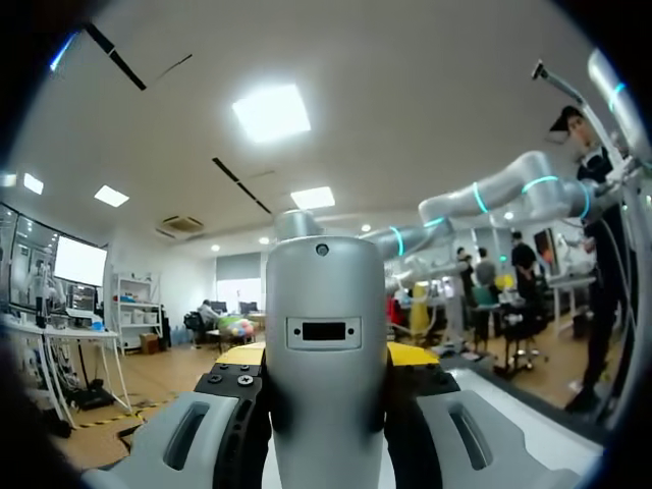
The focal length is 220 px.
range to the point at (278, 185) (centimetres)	294
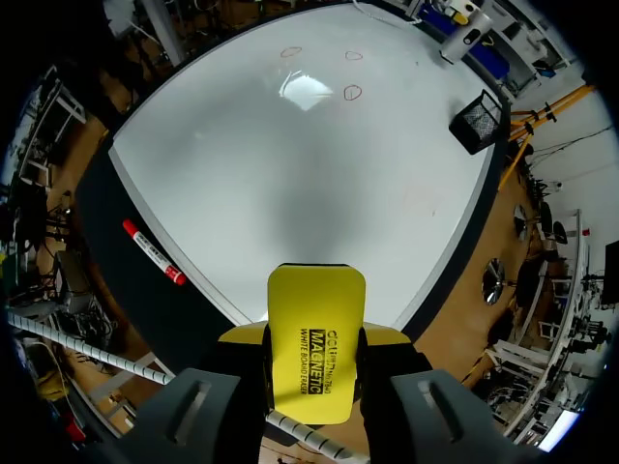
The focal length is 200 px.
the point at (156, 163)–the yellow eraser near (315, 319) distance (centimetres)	31
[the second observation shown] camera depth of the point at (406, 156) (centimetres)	26
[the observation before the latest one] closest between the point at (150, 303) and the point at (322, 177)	point at (322, 177)
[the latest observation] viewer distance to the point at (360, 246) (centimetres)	24
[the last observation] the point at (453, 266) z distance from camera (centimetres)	26
